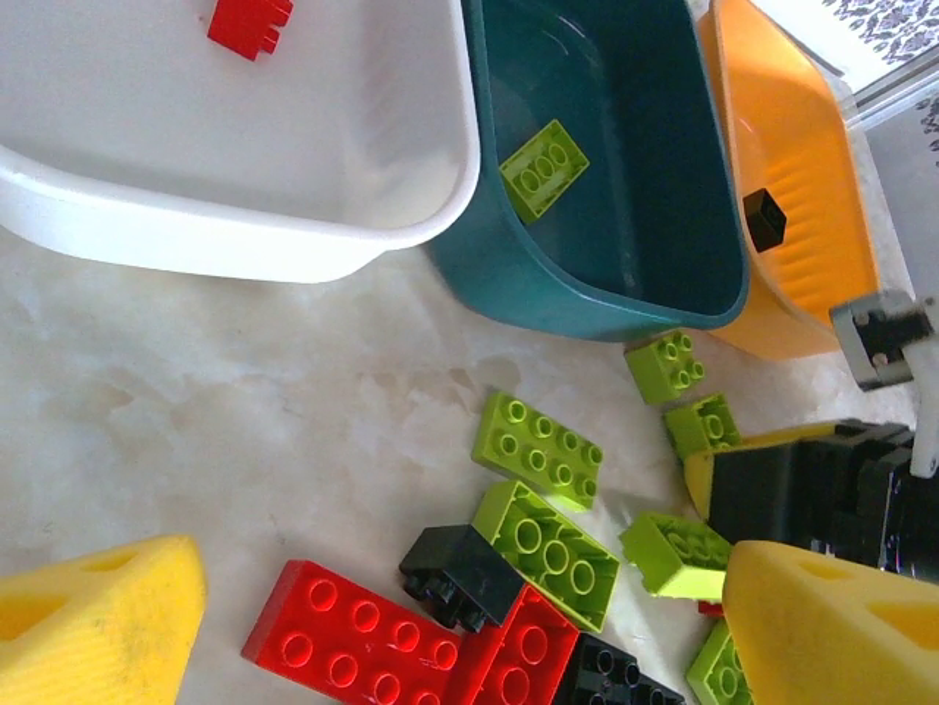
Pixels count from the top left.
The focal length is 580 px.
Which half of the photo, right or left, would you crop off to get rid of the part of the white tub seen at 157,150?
Left.
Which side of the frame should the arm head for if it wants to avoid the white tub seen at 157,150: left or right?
Right.
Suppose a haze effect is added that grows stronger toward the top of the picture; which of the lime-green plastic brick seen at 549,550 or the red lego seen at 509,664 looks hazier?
The lime-green plastic brick.
